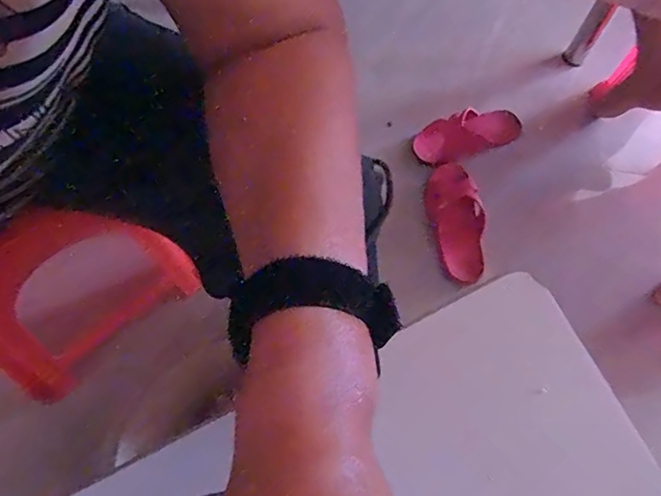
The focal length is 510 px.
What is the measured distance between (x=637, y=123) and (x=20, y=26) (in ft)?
3.407

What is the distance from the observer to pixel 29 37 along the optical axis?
0.197m

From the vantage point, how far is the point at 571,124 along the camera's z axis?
3.494 ft

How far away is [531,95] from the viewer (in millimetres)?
1130

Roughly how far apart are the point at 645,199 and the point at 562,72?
13.22 inches

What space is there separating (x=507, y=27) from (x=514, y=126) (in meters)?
0.369

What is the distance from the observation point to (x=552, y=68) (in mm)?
1117

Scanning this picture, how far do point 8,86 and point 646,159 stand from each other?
108.4 cm

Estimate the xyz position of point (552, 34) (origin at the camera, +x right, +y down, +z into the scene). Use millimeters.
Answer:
(502, -483, 1112)

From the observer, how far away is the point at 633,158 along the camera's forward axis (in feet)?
3.229

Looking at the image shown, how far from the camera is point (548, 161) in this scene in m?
1.122

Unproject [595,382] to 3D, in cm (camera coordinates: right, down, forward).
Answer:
(17.0, 8.5, 32.3)

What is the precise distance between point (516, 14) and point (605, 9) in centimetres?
19.8

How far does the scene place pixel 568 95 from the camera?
1087mm

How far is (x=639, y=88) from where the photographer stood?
92.4 centimetres

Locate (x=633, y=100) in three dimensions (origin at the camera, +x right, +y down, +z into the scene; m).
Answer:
(0.589, -0.288, 0.957)

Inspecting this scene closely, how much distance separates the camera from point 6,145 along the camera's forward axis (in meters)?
0.231

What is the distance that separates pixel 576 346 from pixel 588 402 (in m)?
0.036
